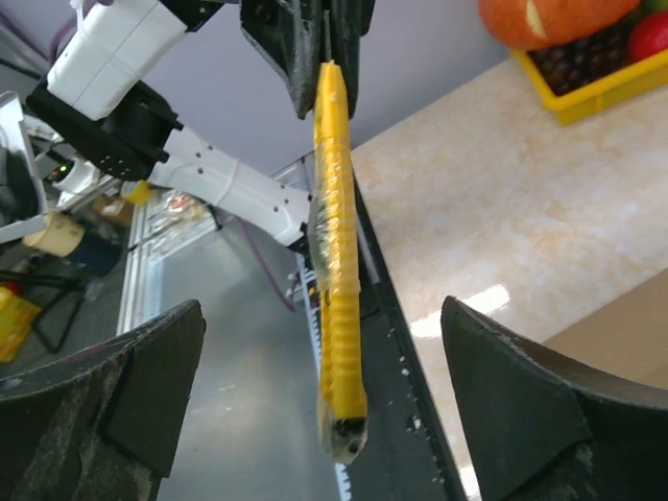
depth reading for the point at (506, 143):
0.63 m.
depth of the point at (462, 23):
0.70 m.
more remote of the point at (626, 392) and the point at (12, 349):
The point at (12, 349).
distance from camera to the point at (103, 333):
2.48 m.
